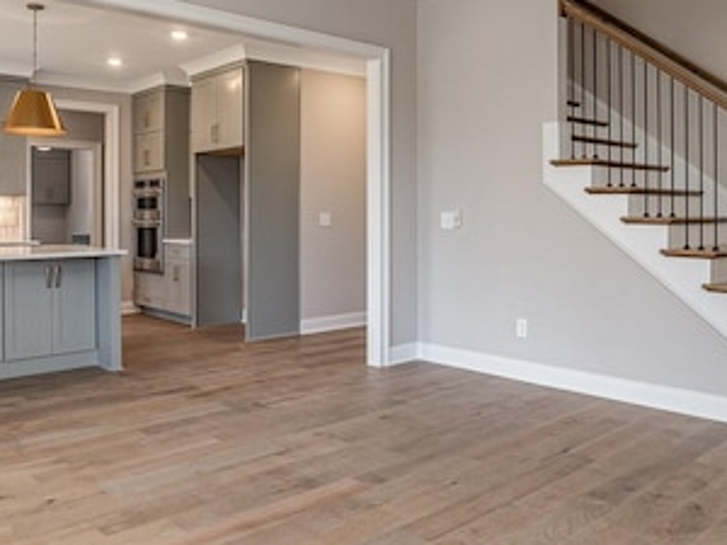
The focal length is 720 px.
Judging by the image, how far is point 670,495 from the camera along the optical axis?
295 cm

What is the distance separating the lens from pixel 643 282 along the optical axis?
4.26 m

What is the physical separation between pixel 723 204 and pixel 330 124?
375cm

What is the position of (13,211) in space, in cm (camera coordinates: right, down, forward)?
(-375, -66, 767)

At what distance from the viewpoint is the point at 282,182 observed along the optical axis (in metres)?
6.89

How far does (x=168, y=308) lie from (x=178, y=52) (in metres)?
2.76

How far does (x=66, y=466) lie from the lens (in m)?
3.28

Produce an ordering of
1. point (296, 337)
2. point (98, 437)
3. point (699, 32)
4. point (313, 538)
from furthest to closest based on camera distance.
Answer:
point (296, 337)
point (699, 32)
point (98, 437)
point (313, 538)

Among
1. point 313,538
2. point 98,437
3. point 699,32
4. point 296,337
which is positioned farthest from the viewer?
point 296,337

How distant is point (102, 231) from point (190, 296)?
181 cm

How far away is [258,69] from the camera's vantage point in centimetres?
662

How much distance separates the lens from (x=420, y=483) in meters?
3.07

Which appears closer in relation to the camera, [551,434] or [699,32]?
[551,434]

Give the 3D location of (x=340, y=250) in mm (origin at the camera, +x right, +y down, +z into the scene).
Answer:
(-239, -235, 7424)

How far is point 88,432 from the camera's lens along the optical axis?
12.4 ft

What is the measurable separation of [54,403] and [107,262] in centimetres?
129

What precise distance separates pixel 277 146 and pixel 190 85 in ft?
5.39

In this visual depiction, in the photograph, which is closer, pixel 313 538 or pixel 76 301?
pixel 313 538

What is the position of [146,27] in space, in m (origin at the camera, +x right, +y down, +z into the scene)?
(-1.78, -2.02, 5.81)

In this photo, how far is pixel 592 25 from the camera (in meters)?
4.49

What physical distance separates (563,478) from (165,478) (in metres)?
1.70

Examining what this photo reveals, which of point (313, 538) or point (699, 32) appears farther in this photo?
point (699, 32)

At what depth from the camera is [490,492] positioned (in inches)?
117
